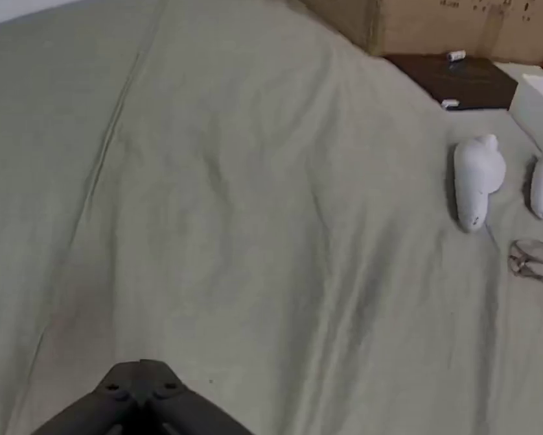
the surface at 145,176 or the surface at 387,308 in front	surface at 387,308
farther from lens, the surface at 207,24 or the surface at 48,324	surface at 207,24
estimated depth of the surface at 210,375 (metres)	0.236
the surface at 268,110 distance from the surface at 207,24 (metres)	0.314
more distant: the surface at 268,110 or the surface at 48,398	surface at 268,110
dist the surface at 145,176 to the surface at 387,308 (metres)	0.255
3D dist the surface at 48,324 to the surface at 48,398 (metres)	0.061
